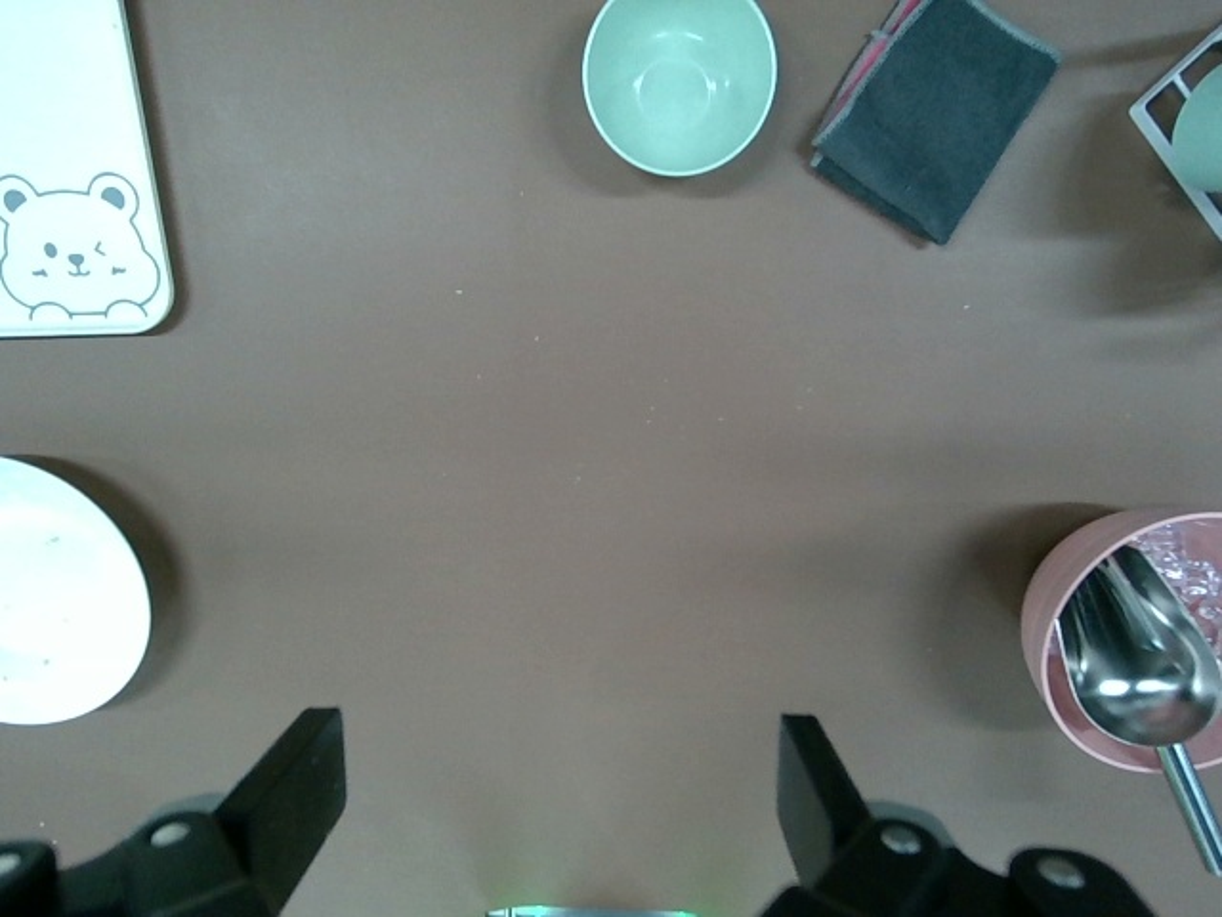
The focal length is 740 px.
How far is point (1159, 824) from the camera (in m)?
0.643
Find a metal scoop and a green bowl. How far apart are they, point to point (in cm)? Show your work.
Metal scoop: at (1142, 667), depth ≈ 53.9 cm
Green bowl: at (676, 71), depth ≈ 49.2 cm
Difference across the image ≈ 53.9 cm
Depth difference = 53.9 - 49.2 = 4.7 cm
Straight-line distance = √(difference across the image² + depth difference²) = √(53.9² + 4.7²) = 54.1 cm
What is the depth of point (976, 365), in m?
0.550
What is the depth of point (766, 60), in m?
0.463
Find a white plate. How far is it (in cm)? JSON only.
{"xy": [73, 593], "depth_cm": 58.7}
